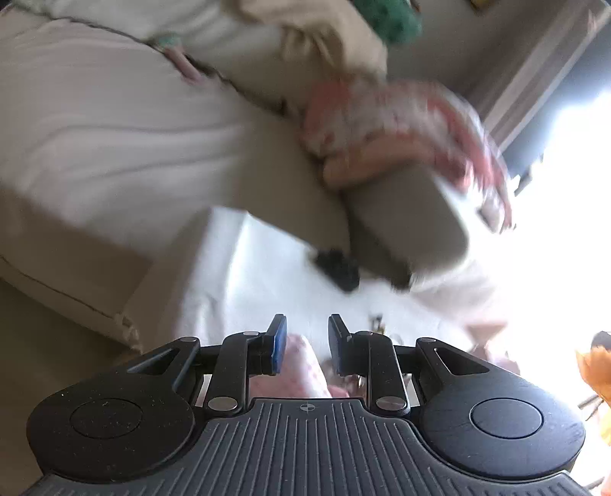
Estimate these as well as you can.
[INFO] camera distance difference the surface at (x=282, y=160) vs the surface at (x=432, y=288): 19 cm.
[INFO] camera distance difference the surface at (x=385, y=30) vs the surface at (x=421, y=382): 51 cm.
[INFO] camera distance difference the surface at (x=510, y=79) vs the surface at (x=191, y=245): 33 cm.
